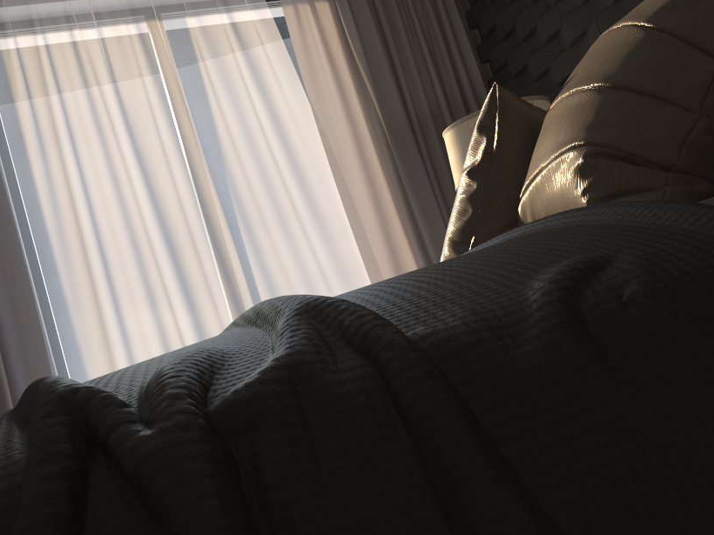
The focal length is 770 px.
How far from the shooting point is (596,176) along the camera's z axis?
1144 millimetres

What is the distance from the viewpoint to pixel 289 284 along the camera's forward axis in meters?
3.73

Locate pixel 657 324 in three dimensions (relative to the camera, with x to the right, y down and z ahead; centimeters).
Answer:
(16, 3, 40)

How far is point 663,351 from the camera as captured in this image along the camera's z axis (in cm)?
39

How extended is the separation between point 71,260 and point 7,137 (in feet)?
2.00

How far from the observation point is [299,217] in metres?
3.82

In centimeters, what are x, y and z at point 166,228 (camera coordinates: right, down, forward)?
(-87, -18, 359)

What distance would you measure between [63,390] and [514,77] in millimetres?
3664

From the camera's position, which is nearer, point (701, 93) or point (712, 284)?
point (712, 284)

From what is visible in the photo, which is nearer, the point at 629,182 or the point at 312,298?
the point at 312,298

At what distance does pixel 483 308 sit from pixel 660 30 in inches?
36.7

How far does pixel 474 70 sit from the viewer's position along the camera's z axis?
165 inches

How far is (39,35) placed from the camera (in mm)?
3634

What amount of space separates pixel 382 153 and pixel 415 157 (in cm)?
18

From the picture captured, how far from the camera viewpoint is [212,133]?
12.3ft

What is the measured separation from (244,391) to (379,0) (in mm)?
4011

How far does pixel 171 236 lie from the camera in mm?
3579

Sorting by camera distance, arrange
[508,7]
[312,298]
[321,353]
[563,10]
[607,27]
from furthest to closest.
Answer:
1. [508,7]
2. [563,10]
3. [607,27]
4. [312,298]
5. [321,353]

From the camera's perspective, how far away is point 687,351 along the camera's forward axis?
1.26 ft

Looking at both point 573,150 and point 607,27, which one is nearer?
point 573,150

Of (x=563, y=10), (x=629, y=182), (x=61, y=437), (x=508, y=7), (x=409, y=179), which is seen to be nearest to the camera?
(x=61, y=437)

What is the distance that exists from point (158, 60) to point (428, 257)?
160 centimetres

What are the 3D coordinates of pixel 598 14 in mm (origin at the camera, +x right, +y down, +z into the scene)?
(952, -999, 2929)
